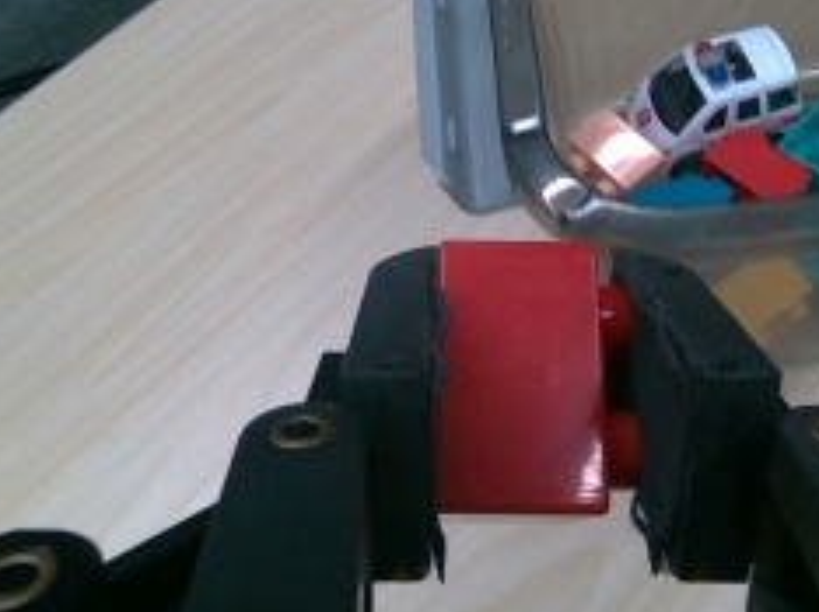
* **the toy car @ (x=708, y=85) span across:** 3.5 cm
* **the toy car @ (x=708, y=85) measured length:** 6.1 cm
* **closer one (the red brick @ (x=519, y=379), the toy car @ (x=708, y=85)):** the red brick
